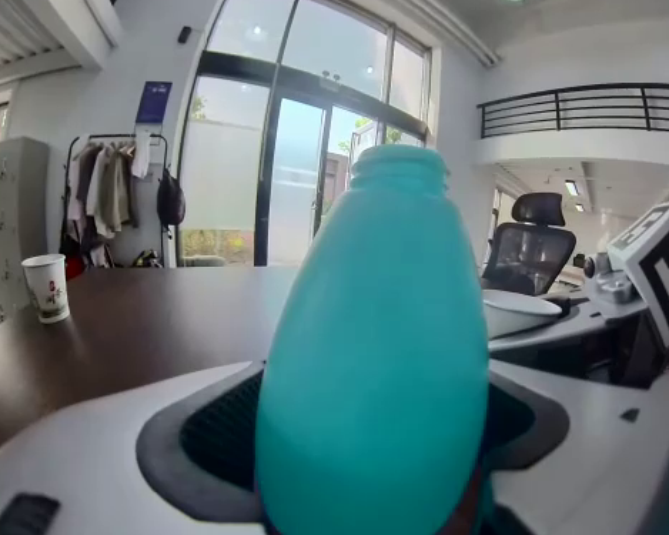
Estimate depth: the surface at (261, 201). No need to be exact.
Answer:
8 feet
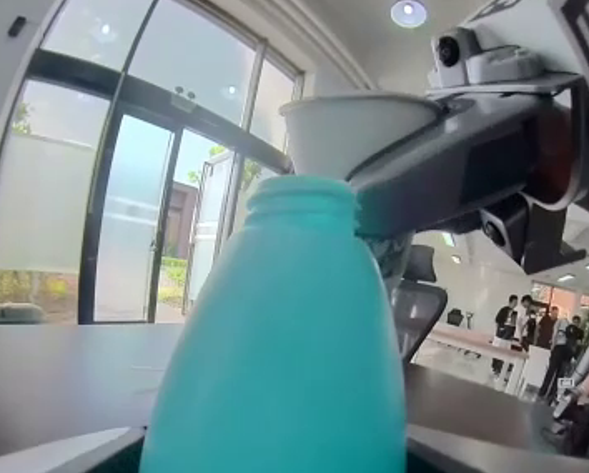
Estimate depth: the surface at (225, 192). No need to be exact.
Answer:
10 feet
